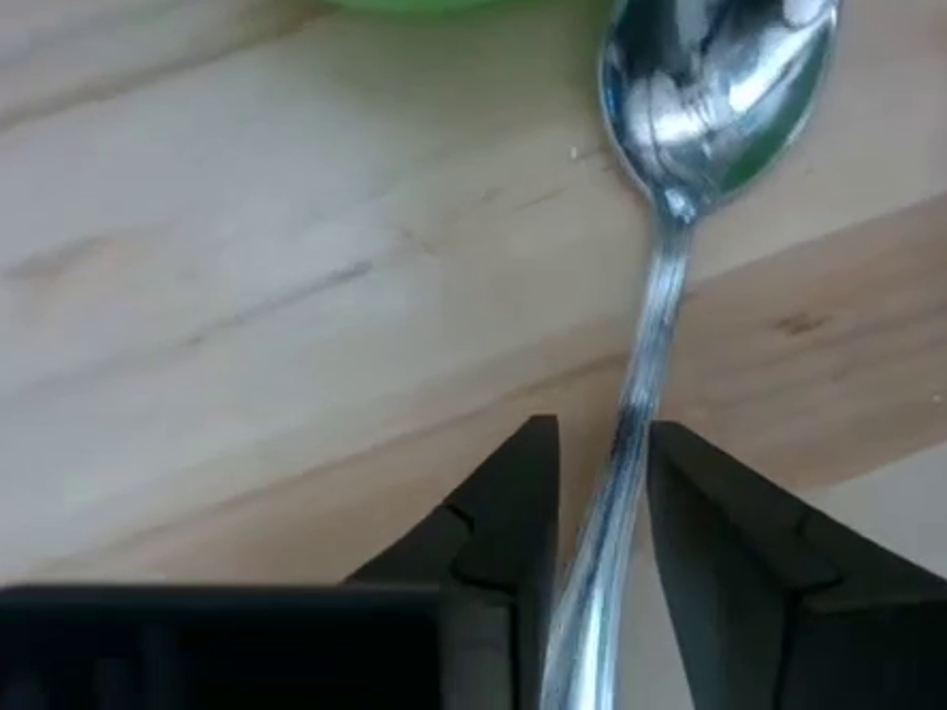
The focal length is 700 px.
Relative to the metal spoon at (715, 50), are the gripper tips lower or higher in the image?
lower
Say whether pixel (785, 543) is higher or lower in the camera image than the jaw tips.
lower
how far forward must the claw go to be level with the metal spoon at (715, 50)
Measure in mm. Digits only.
27
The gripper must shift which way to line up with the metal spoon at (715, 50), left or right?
right
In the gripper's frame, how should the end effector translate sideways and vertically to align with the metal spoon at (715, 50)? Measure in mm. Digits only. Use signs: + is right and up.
18, 59
